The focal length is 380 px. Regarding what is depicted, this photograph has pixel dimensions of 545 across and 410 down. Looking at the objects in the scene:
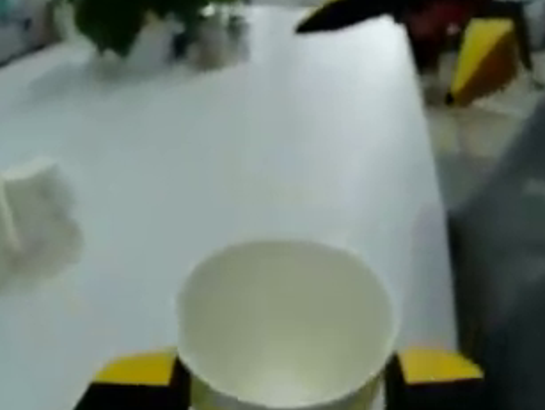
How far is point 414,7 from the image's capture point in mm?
226

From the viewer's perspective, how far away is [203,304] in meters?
0.11

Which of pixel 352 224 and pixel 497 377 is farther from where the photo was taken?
pixel 352 224

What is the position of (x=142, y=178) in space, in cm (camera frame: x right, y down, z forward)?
(-14.0, -2.8, 39.2)

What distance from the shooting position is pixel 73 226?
287 millimetres

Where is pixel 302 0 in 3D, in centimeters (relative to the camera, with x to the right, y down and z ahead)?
(27.4, -187.4, 312.3)

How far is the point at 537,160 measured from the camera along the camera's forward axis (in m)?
0.25

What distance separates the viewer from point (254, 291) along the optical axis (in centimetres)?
11.6

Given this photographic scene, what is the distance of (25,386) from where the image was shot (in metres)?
0.19

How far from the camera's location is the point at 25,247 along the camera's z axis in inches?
10.56

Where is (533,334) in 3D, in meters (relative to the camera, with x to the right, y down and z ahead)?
(0.171, 0.087, 0.196)

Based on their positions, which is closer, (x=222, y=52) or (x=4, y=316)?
(x=4, y=316)

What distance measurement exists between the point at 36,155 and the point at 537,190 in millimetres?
564

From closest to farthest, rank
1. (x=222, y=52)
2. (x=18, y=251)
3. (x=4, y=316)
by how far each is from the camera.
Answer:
1. (x=4, y=316)
2. (x=18, y=251)
3. (x=222, y=52)

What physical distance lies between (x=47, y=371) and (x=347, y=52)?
93.1 cm

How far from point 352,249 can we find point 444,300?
88 mm

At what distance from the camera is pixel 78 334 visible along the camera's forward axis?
0.23 m

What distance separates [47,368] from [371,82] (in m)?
0.69

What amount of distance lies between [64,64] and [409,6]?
0.95m

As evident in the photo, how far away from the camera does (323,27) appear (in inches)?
9.87

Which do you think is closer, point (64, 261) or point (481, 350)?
point (481, 350)

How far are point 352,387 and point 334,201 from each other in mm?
283

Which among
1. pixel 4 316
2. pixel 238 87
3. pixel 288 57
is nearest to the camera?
pixel 4 316
